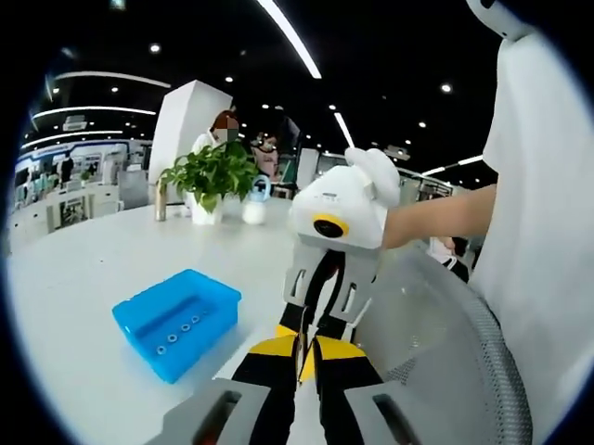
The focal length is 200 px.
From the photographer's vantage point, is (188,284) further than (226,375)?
Yes

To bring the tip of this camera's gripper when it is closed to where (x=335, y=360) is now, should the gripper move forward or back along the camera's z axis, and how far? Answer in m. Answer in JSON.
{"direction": "back", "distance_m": 0.038}

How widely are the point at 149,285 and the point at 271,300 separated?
0.256 metres

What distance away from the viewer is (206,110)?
2.269 meters

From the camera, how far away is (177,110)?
1.993 m

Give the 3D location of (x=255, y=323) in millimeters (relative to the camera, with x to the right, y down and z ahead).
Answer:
(-84, 130, 283)

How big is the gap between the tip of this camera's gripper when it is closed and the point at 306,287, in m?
0.060

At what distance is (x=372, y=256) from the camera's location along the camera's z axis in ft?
0.534

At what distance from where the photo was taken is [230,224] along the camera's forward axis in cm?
75.0

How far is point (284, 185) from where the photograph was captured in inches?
75.43

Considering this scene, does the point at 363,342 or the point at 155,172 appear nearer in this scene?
the point at 363,342

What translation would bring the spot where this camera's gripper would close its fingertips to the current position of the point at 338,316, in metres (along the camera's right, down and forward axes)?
(0.021, 0.005, 0.039)

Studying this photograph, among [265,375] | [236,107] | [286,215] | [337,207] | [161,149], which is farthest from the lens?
[236,107]

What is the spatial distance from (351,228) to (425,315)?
0.684 feet

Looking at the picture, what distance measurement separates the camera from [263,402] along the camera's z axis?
0.047 m

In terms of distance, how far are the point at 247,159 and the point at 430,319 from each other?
746 mm

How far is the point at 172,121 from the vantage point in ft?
6.761

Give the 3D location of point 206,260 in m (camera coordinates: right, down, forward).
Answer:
(-0.254, 0.050, 0.438)

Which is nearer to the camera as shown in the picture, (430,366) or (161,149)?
(430,366)

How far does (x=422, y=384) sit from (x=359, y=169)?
244 mm

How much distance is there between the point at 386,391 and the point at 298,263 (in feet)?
0.477

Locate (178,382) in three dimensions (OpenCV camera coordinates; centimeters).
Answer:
(-15.1, 16.5, 14.4)

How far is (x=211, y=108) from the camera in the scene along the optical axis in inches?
91.45

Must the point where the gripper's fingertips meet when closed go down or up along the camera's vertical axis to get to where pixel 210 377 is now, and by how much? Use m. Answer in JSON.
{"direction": "down", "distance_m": 0.104}

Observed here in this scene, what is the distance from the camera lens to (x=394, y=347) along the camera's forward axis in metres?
0.242

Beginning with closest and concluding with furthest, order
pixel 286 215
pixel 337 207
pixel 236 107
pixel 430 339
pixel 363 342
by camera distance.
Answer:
1. pixel 337 207
2. pixel 430 339
3. pixel 363 342
4. pixel 286 215
5. pixel 236 107

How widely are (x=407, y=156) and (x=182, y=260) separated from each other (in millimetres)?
5237
